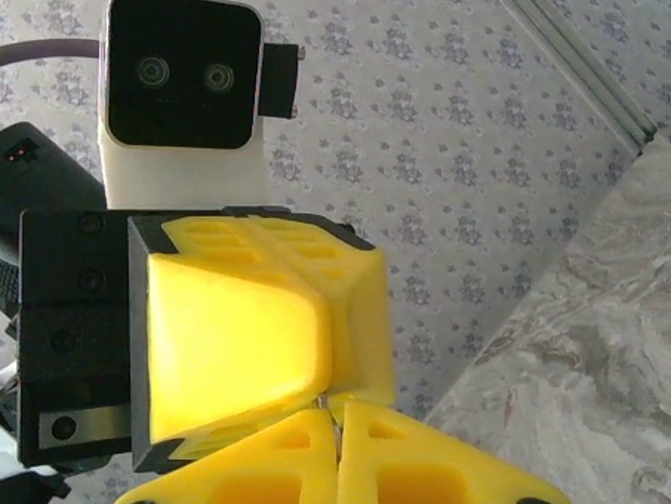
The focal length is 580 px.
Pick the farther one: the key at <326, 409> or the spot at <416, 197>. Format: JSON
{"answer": "spot at <416, 197>"}
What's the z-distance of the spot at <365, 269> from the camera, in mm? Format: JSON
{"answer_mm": 109}
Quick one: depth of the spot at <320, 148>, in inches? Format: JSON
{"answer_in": 30.1}
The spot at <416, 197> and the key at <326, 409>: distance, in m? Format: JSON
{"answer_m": 0.727}
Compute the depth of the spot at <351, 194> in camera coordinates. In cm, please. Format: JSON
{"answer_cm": 78.1}
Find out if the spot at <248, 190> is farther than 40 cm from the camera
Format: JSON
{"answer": false}
